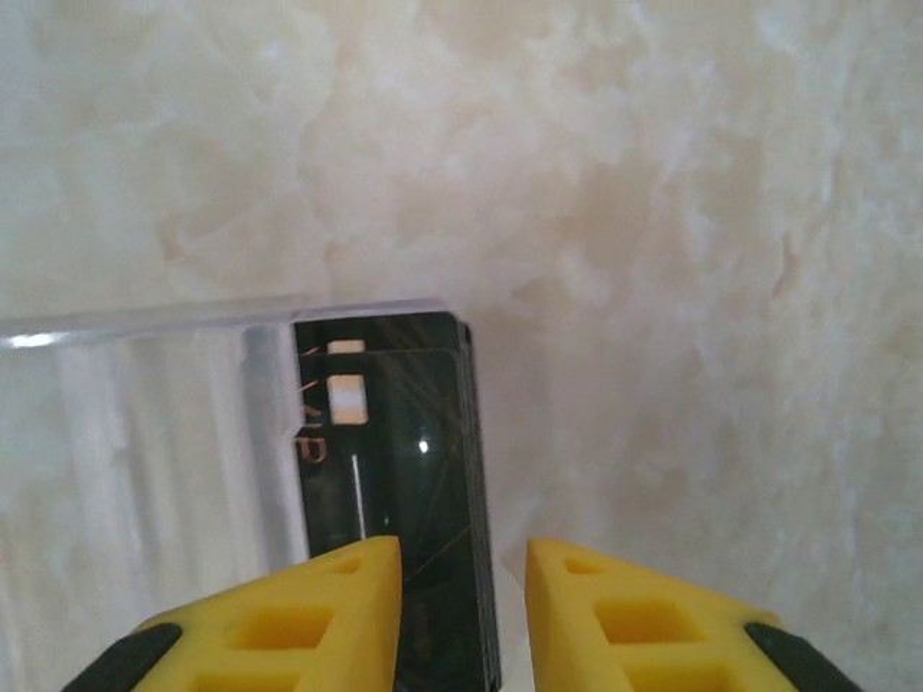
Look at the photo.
The left-right offset of the black VIP card at (395, 469) with respect to the end effector is 1.5 centimetres left.
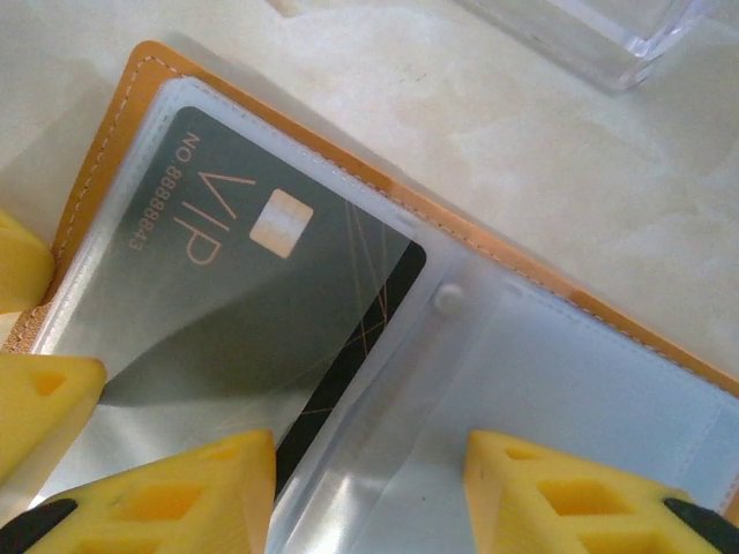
The left-right offset of the black VIP credit card at (243, 291) with respect to the end effector is 2.5 centimetres left.
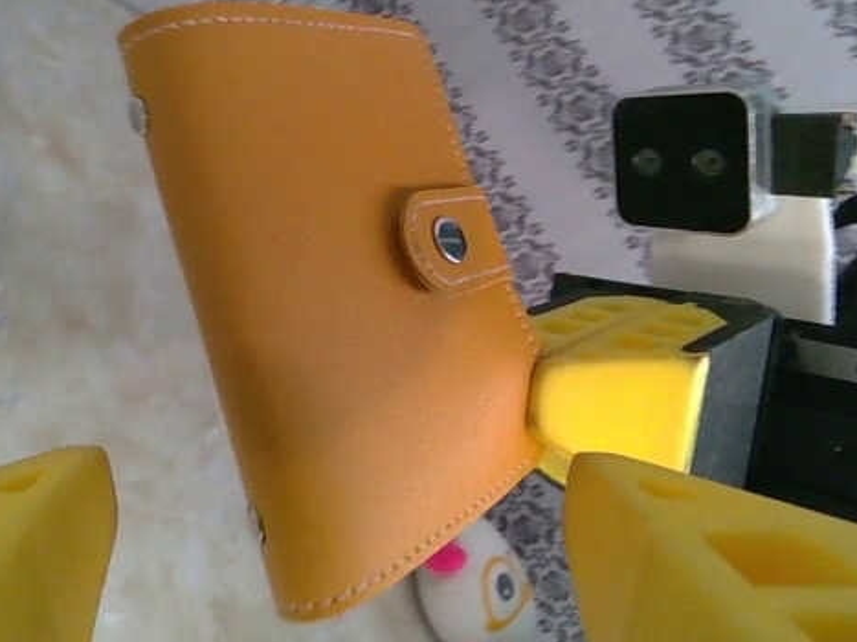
The left-right offset of the card holder at (367, 334) with respect to the end effector is 0.5 centimetres right.
